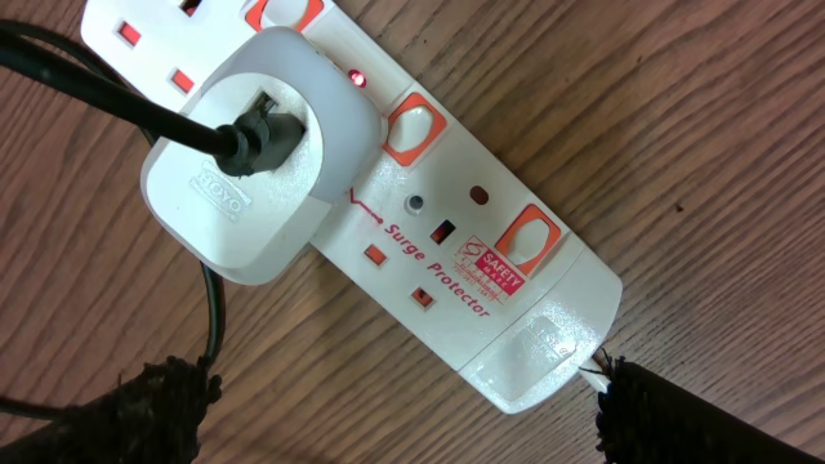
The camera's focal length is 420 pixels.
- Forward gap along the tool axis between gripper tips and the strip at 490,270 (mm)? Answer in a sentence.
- The gripper's remaining advance to be level with the strip at 490,270 is 51 mm.
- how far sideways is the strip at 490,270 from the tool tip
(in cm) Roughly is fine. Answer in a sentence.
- With respect to the gripper tips, the lateral displacement of the strip at 490,270 is 3 cm to the right.
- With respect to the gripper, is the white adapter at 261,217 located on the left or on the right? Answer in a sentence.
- From the hand's current position, the white adapter at 261,217 is to the left.
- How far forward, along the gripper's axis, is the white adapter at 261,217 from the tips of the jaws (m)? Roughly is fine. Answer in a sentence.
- The fingertips would draw even with the white adapter at 261,217 after a forward move of 0.03 m.
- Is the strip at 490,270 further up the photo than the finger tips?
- Yes.
